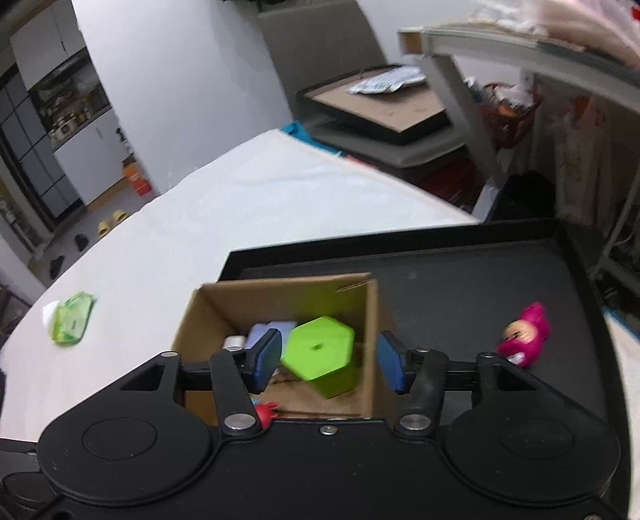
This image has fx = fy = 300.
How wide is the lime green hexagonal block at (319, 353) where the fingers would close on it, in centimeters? approx. 6.1 cm
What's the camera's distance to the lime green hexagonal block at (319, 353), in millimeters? approx. 213 mm
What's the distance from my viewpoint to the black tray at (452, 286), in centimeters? approx. 28.3 cm
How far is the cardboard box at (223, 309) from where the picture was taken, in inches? approx. 9.9 in
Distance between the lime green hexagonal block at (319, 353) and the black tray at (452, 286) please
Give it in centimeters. approx. 15.6 cm
